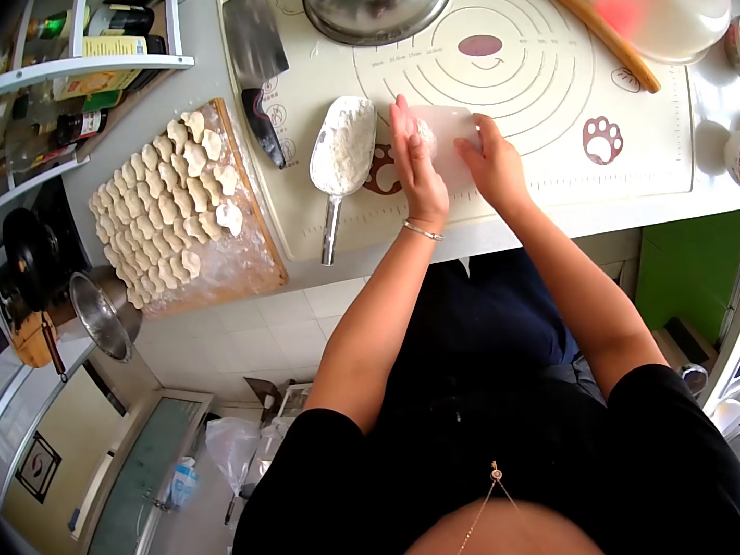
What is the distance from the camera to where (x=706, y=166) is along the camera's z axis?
11.37 inches

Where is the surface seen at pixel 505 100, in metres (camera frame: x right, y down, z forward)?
(0.166, -0.231, 0.340)

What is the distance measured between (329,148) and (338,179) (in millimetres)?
45

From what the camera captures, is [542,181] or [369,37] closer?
[369,37]

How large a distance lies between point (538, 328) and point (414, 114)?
0.32m

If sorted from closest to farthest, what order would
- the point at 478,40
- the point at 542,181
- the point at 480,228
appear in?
1. the point at 478,40
2. the point at 542,181
3. the point at 480,228

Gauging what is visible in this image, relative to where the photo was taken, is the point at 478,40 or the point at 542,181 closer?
the point at 478,40

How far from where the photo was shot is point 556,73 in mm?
305

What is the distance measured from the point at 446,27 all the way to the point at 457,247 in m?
0.32

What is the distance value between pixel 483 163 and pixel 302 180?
0.822ft

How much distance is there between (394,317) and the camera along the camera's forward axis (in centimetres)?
36.1

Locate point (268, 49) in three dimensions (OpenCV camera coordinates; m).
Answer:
(-0.216, -0.428, 0.476)

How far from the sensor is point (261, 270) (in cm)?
50.0

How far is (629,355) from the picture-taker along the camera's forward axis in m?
0.22

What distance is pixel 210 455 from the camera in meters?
1.30

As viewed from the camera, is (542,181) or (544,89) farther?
(542,181)

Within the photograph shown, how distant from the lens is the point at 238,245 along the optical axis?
48.4cm

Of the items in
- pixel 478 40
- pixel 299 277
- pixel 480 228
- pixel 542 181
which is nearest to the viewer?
pixel 478 40

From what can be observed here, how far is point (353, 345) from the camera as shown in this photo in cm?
34.3

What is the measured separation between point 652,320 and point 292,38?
142.0 cm

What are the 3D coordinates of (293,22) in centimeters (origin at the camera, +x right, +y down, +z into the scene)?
(-12.3, -34.2, 32.6)

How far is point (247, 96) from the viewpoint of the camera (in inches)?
14.95

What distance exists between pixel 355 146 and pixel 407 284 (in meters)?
0.19
